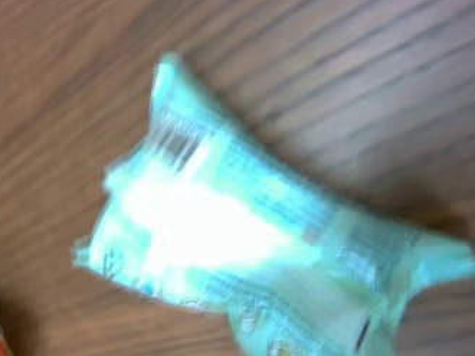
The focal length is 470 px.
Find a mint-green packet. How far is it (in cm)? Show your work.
Position in the image: (225, 237)
Edge pixels: (134, 151), (392, 345)
Size in the image = √((392 − 134)² + (345 − 151)²) = 323 px
Actual size ≈ 10.7 cm
Distance = focal length × actual size / size in the image = 470 × 10.7 / 323 = 15.6 cm
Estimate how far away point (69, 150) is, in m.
0.210
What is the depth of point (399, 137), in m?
0.160
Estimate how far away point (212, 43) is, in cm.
17.9
